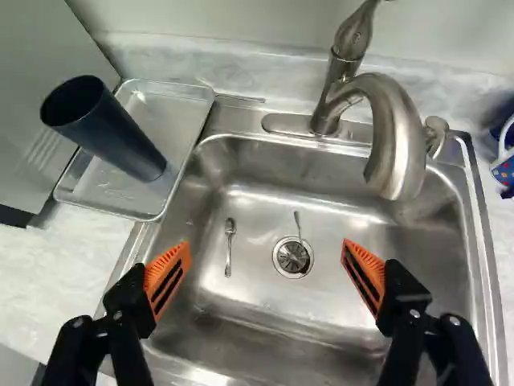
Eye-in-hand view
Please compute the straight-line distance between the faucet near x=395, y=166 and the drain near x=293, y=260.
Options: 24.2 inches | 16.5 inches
16.5 inches
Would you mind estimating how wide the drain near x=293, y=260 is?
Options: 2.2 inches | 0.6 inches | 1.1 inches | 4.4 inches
4.4 inches
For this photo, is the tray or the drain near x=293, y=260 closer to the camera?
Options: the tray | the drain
the tray
